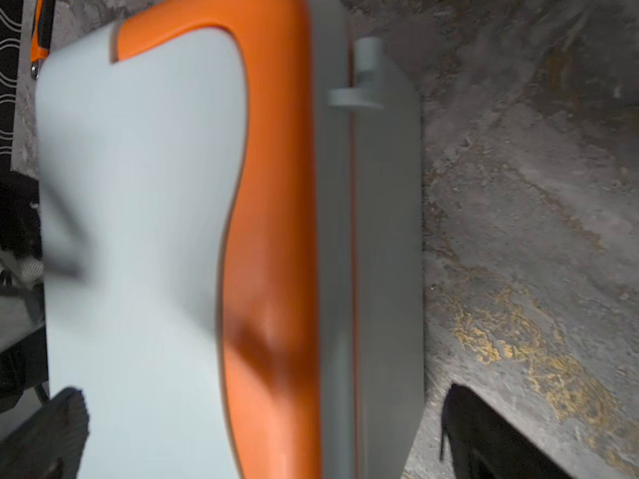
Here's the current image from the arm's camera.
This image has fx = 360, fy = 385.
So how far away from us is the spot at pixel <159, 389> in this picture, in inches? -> 5.2 in.
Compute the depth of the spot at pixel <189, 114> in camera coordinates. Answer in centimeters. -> Close to 10.8 cm.
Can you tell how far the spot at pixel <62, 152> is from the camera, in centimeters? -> Maybe 14.3 cm.
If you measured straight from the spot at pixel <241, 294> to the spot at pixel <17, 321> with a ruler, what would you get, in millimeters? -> Roughly 114 mm in a straight line.
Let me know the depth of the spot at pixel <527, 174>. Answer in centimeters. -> The spot at pixel <527, 174> sits about 20.6 cm away.
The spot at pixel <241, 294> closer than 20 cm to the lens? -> yes
